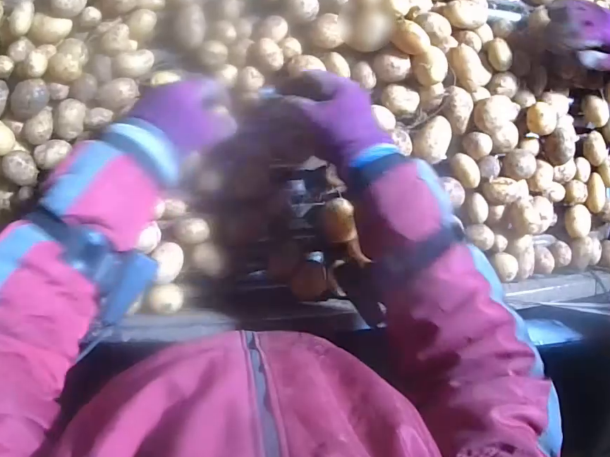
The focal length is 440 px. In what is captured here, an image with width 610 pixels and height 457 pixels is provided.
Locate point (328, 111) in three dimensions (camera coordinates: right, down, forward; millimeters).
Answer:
(25, -111, 405)

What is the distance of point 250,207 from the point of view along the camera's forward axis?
50.5 cm

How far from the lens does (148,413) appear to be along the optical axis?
21.6 cm

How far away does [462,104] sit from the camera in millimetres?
518

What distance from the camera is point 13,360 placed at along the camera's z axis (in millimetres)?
238

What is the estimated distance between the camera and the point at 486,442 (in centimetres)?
24.6

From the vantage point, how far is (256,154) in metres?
0.494

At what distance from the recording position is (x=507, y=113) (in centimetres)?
52.7

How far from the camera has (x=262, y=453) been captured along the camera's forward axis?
0.188m

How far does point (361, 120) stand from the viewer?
1.373 feet
